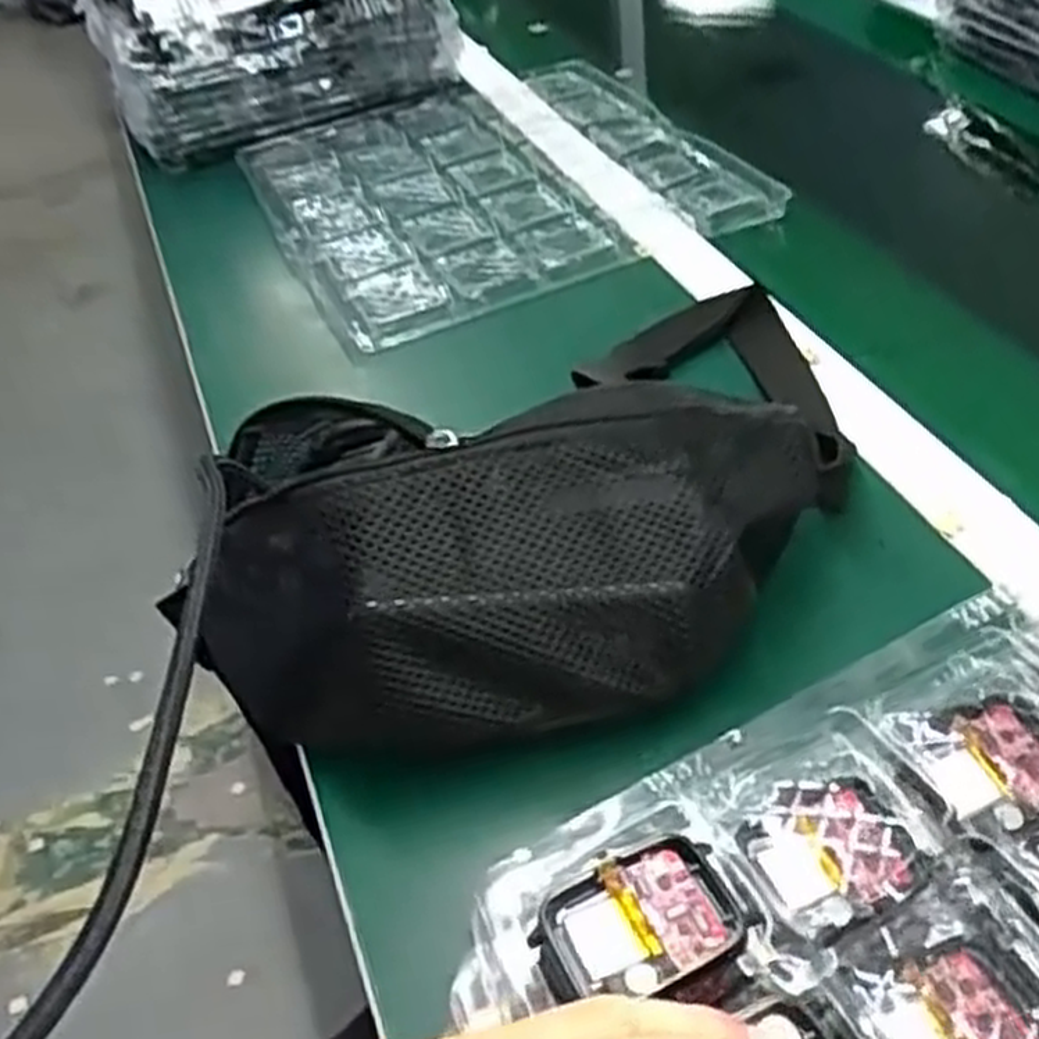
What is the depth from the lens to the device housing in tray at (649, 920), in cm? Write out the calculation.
Edge pixels: (527, 937), (746, 937)
True size across the view ≈ 5.3 cm
Size in the image = 746 − 527 = 219 px
Focal length ≈ 1100 px
Distance from the camera = focal length × true size ÷ size in the image = 1100 × 5.3 ÷ 219 = 26.6 cm
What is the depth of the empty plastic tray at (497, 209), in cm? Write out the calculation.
Edge pixels: (331, 329), (778, 182)
True size across the view ≈ 35.9 cm
Size in the image = √((778 − 331)² + (329 − 182)²) = 471 px
Distance from the camera = focal length × true size ÷ size in the image = 1100 × 35.9 ÷ 471 = 83.8 cm
